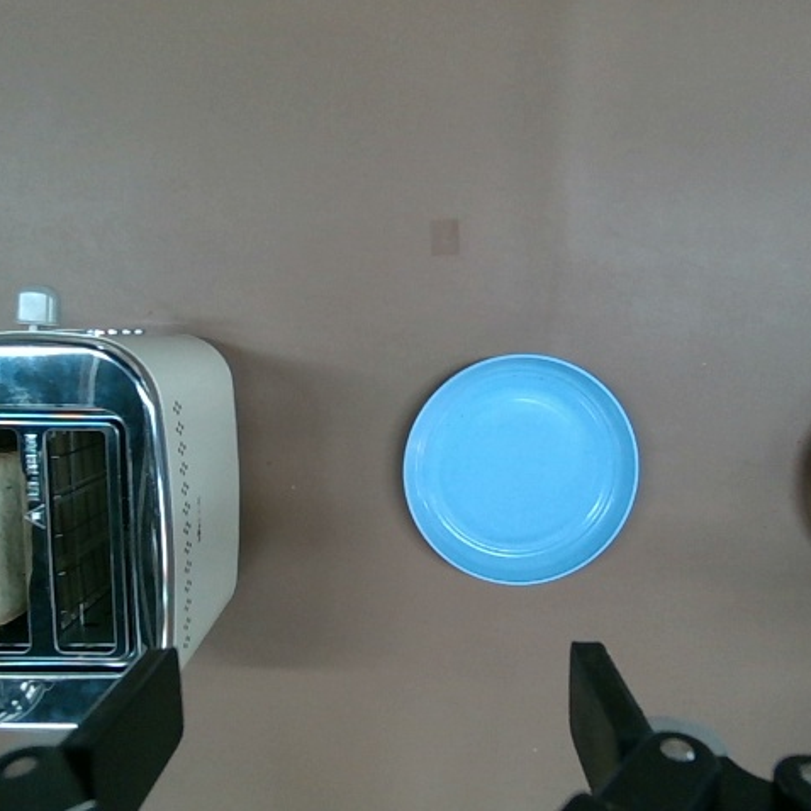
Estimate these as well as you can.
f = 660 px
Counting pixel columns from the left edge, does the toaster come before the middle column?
yes
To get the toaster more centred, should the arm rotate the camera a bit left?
yes
